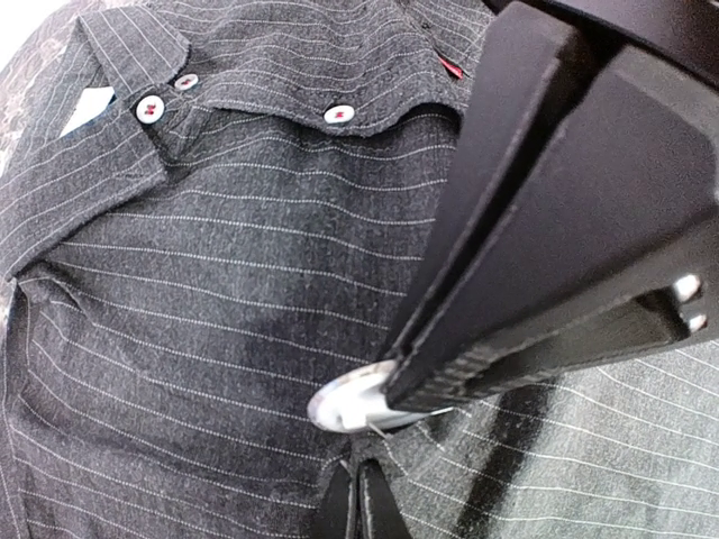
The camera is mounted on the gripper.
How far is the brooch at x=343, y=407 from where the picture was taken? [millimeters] 85 mm
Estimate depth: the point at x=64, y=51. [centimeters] 16.8 cm
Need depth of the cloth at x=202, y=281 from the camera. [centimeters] 12.2 cm
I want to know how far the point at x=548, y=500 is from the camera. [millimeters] 110 mm
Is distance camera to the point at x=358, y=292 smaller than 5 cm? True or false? false
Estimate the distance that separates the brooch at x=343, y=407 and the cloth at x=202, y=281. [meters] 0.066 m
